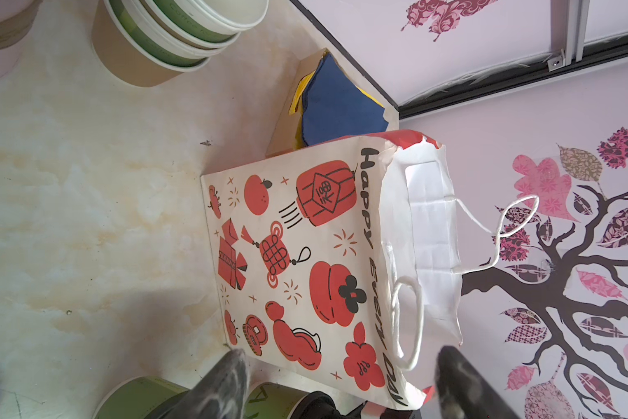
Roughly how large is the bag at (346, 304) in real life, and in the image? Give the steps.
Physical span: about 20.6 cm
Edge pixels: (325, 143), (358, 396)
Span in the image = sqrt((358 - 325)^2 + (396 - 143)^2) = 255 px
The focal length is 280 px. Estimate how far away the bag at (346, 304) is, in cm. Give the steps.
Distance from the camera = focal length * physical span / span in the image = 280 * 20.6 / 255 = 22.6 cm
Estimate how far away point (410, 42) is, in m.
0.66
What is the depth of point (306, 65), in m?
0.49
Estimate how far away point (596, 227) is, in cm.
59.8
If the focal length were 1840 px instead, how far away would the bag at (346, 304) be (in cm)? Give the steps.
Distance from the camera = focal length * physical span / span in the image = 1840 * 20.6 / 255 = 148.6 cm
